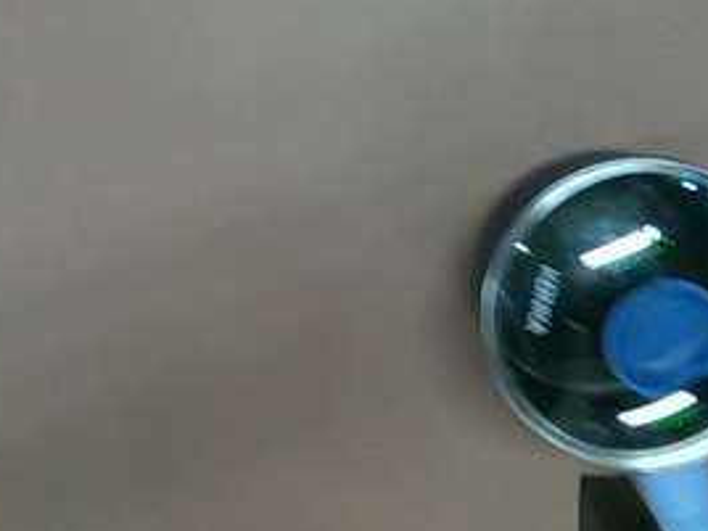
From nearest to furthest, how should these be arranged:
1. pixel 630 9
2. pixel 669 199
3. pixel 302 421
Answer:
pixel 669 199 → pixel 630 9 → pixel 302 421

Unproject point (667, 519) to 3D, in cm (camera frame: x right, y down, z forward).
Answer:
(18.5, 14.8, 63.0)

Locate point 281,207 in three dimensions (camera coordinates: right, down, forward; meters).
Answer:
(-0.045, -0.037, 0.635)

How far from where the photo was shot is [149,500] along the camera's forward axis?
677 mm

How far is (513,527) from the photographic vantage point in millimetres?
681

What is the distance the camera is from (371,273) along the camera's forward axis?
0.644 metres

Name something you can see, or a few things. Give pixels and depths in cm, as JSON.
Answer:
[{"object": "lidded black saucepan", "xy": [643, 323], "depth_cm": 53.2}]

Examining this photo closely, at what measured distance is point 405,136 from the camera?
62.5 centimetres

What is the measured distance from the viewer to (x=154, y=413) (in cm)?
66.4

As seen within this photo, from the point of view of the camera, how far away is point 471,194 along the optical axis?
0.633 m

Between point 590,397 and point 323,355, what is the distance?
172 mm

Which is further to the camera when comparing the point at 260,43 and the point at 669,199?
the point at 260,43

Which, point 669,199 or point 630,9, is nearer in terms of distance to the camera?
point 669,199

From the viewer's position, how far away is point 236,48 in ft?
2.013

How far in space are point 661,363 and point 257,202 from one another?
0.255 m

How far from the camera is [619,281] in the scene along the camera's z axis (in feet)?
1.787

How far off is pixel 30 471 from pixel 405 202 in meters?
0.295

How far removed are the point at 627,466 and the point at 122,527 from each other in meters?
0.319
